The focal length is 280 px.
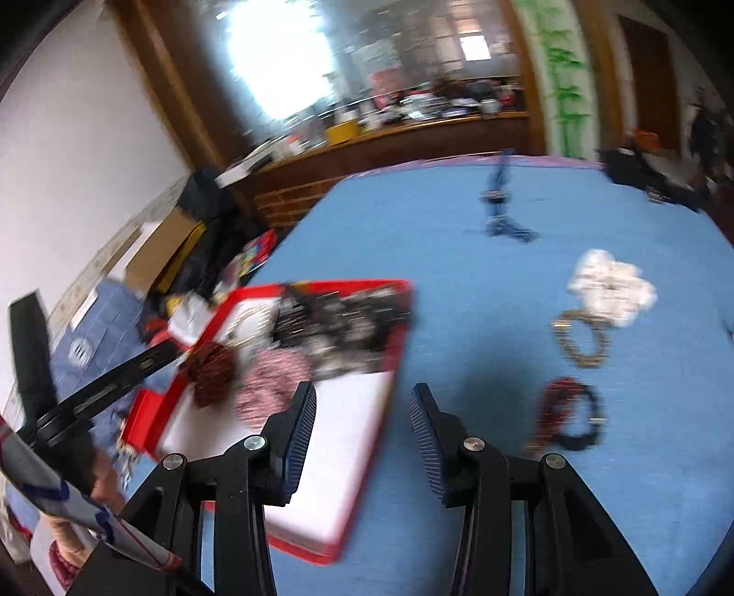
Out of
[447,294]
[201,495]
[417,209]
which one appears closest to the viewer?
[201,495]

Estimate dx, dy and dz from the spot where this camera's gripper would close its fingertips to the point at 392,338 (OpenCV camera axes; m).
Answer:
(0.024, -0.018, 0.106)

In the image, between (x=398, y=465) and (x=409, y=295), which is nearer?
(x=398, y=465)

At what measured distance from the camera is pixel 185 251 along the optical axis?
91.8 cm

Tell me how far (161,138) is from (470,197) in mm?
1618

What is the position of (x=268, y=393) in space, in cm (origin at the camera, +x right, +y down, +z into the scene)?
(-7.9, 6.5, 22.3)

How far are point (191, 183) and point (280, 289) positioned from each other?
116.0cm

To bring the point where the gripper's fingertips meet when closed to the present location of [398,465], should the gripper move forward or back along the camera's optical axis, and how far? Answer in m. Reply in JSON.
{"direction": "forward", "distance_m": 0.059}

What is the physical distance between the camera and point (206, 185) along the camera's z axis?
1.070 metres

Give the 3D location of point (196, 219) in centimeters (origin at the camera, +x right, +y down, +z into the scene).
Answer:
(-78.3, -45.9, 110.6)

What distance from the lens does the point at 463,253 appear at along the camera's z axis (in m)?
0.327

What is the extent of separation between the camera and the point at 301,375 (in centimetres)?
24.0

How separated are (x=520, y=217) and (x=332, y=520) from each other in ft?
1.382

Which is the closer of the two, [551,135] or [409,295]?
[409,295]

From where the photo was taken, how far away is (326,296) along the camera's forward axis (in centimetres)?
25.3

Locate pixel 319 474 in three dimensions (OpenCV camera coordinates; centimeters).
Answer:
(-3.4, 12.6, 19.7)

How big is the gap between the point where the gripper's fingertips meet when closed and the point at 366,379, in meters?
0.118

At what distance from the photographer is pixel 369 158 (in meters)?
0.745

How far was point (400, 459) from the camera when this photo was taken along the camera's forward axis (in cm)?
19.1

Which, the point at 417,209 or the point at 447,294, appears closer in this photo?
the point at 447,294

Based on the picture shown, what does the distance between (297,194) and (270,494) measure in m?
1.056

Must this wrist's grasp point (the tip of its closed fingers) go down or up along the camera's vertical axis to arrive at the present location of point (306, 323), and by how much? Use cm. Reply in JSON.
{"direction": "up", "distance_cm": 2.9}

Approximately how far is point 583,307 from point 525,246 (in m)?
0.116

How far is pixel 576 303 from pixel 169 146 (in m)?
1.819

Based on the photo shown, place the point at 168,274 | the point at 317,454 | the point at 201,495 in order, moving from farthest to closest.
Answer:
the point at 168,274, the point at 317,454, the point at 201,495

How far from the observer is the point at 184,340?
0.807 m

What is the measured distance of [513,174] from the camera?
0.437 meters
